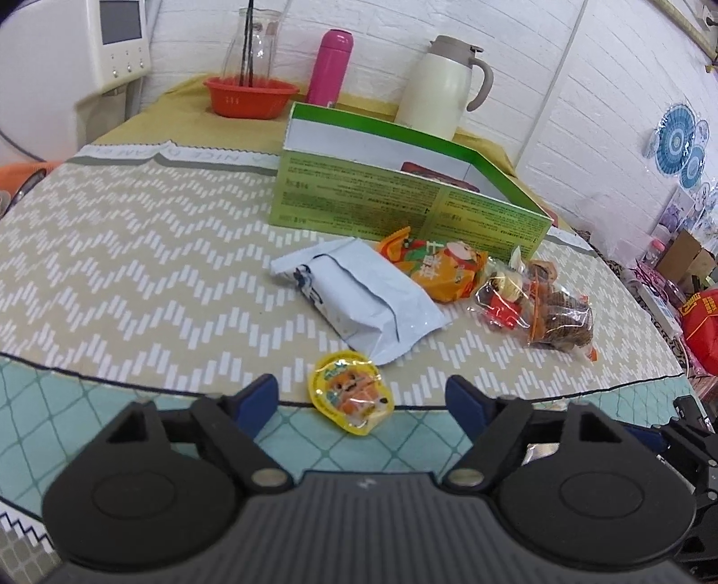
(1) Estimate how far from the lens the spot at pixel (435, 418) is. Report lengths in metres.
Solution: It's about 0.181 m away.
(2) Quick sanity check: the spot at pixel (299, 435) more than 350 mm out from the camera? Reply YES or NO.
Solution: NO.
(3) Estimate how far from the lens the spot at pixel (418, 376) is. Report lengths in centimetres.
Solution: That's 20.1 cm.
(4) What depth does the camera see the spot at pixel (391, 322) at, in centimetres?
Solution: Maybe 19.3 cm.
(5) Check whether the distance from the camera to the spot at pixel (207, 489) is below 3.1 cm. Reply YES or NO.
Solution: NO.
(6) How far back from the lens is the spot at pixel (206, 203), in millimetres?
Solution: Roughly 271 mm from the viewpoint.
